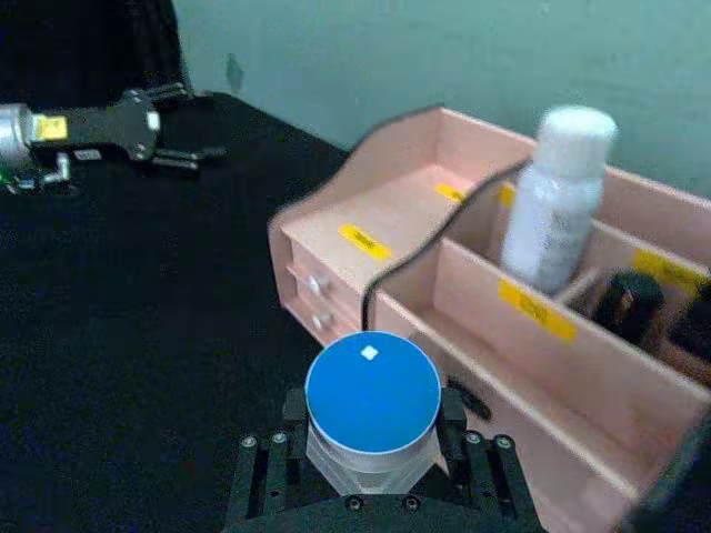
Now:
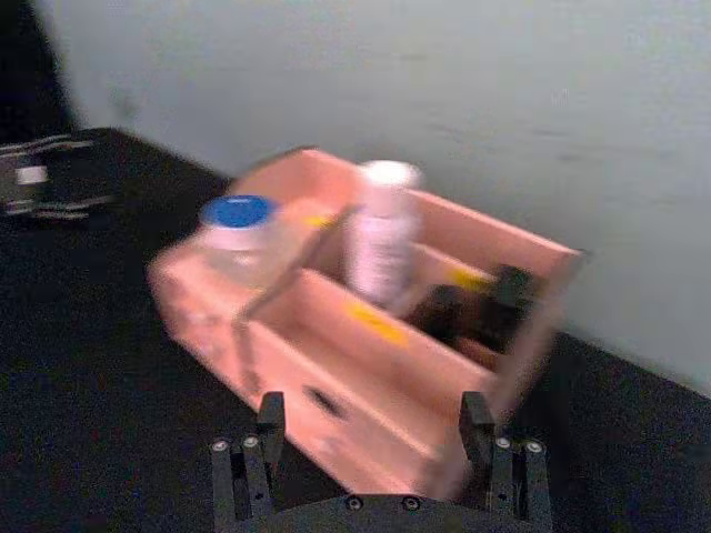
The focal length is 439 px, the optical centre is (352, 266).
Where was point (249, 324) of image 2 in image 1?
[376, 297]
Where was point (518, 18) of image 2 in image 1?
out of view
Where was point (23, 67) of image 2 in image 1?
[147, 28]
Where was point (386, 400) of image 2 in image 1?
[535, 406]
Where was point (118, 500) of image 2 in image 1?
[221, 472]
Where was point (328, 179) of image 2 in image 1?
[465, 141]
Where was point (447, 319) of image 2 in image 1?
[639, 317]
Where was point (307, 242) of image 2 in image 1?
[438, 211]
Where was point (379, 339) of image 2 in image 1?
[537, 332]
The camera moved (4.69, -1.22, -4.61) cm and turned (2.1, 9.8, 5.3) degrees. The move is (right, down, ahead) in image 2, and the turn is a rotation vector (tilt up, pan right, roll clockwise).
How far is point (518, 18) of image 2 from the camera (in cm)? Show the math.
In image 1: out of view, so can't triangulate
Depth by eye ≈ 33.6 cm
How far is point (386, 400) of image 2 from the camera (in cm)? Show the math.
In image 1: (535, 406)
Lens distortion: small
Corrected for the turn = (535, 406) rotated by (-2.1, -9.8, -5.3) degrees = (466, 402)
Disparity in x = 466 − 386 = 80 px
Pixels from centre = 466 − 352 = 114 px
Depth = (focal length × move right − pixels from centre × move ahead) / disparity = (439 × 4.69 − 114 × (-4.61)) / 80 = (2058.91 − (-525.54)) / 80 = 2584.45 / 80 = 32.3 cm
